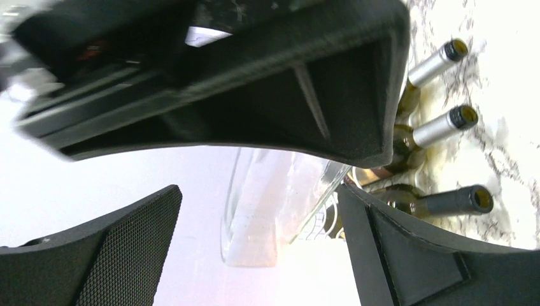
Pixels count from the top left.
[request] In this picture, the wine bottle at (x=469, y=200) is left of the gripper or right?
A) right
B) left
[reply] A
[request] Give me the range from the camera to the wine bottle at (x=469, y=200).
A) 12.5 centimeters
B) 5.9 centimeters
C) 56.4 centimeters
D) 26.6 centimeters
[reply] D
